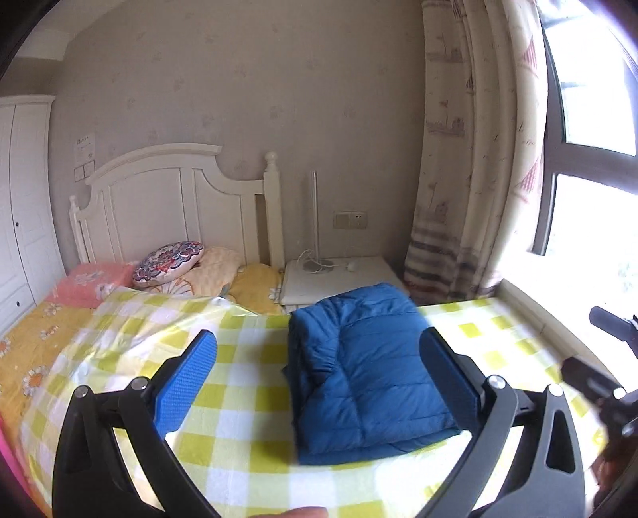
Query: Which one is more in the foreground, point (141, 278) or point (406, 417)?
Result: Point (406, 417), it seems.
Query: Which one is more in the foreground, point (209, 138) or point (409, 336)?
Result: Point (409, 336), it seems.
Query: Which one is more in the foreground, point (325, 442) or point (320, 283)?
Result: Point (325, 442), it seems.
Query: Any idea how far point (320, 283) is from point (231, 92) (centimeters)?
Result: Best guess: 105 centimeters.
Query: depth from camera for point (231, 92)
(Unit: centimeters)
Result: It's roughly 95 centimeters from the lens.
